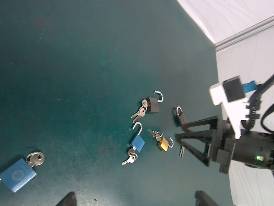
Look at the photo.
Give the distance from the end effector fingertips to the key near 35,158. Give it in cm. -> 13.7 cm
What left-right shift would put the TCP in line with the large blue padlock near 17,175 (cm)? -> 12.4 cm left
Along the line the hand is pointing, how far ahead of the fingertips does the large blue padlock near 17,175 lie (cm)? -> 4.9 cm
